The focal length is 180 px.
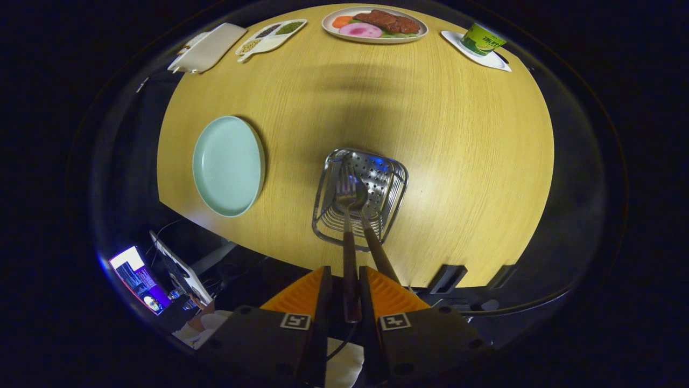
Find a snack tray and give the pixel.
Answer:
(272, 36)

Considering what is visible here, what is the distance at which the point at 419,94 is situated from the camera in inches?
7.76

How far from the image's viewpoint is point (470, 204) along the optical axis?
23.3 cm

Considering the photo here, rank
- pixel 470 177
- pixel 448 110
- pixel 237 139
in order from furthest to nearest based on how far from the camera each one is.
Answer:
pixel 237 139, pixel 470 177, pixel 448 110

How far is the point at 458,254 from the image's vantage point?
0.851ft

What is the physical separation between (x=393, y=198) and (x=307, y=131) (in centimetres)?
17.1

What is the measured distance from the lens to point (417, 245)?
0.266 metres

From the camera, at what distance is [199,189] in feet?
0.916

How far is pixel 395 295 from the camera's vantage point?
89 mm

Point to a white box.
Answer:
[207, 47]

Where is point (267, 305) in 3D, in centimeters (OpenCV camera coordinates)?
(-4.5, 6.7, 7.4)

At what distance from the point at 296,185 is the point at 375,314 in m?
0.240

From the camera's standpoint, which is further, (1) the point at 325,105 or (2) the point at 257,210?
(2) the point at 257,210

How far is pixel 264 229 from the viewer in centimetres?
30.8

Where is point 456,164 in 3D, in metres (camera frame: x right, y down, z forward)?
(0.158, -0.062, 0.220)

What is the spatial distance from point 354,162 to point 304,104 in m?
0.136

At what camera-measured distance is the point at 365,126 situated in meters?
0.227

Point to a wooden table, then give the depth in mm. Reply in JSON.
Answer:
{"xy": [457, 134], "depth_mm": 206}

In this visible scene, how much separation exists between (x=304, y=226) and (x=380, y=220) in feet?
0.415

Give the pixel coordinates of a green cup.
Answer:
[482, 39]

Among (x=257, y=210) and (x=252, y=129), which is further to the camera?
(x=257, y=210)

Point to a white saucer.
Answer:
(498, 60)
